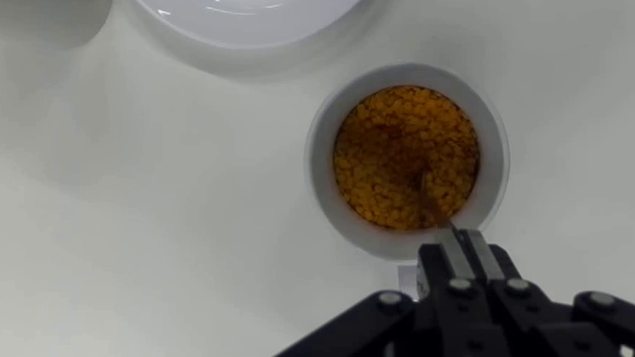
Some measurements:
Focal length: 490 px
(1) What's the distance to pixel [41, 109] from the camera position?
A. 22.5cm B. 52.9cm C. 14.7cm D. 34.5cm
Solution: D
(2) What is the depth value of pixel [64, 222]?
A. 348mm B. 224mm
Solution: A
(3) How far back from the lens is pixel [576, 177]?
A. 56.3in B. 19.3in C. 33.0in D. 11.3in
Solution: D
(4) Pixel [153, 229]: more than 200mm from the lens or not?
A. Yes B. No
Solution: A
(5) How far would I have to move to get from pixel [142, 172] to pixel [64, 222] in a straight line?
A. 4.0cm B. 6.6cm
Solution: B
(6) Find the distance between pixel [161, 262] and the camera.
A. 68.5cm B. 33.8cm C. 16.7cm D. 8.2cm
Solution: B
